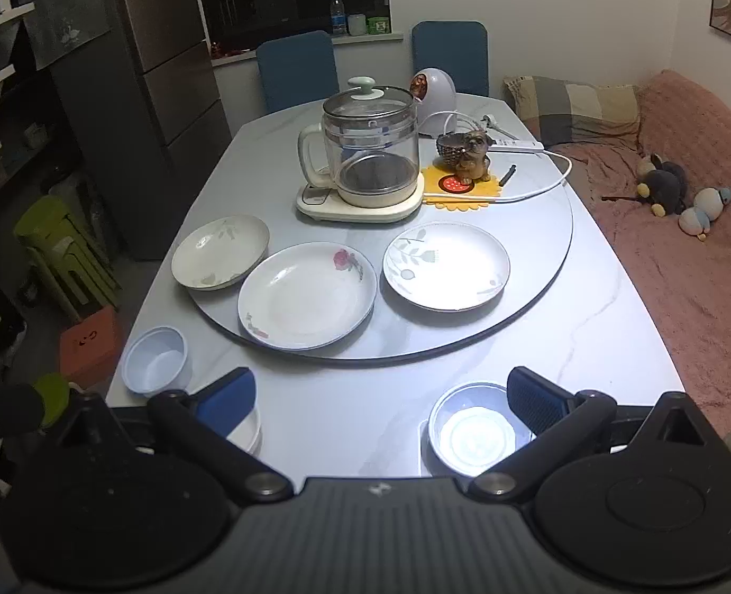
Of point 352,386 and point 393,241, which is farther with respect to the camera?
point 393,241

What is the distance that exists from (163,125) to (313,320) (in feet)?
4.41

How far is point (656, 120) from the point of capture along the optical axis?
1.38 meters

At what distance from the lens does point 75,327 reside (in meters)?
1.52

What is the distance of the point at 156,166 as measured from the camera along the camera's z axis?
4.850ft

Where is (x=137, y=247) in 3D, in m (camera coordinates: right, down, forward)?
(-1.248, -0.254, 1.876)

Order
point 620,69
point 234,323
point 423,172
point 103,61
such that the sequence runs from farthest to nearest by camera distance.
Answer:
point 620,69 > point 103,61 > point 423,172 > point 234,323

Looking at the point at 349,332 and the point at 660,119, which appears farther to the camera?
the point at 660,119

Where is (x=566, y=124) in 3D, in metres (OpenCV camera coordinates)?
(0.936, -0.797, 1.532)

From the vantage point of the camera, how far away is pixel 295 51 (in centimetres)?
151.5

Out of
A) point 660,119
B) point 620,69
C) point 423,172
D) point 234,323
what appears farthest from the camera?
point 620,69

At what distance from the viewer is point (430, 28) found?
57.78 inches

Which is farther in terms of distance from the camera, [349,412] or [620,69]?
[620,69]

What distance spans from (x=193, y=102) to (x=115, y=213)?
705 millimetres

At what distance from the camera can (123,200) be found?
1.64 meters

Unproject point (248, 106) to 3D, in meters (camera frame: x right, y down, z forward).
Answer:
(-0.621, -0.985, 1.813)

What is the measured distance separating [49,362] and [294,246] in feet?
5.65

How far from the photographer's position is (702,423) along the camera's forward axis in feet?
0.20

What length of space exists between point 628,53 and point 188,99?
2.20 metres

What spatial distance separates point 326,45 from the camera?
152.3cm

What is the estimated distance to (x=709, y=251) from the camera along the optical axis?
1.01m

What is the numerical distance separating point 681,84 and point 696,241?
2.879 ft

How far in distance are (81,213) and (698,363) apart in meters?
2.99
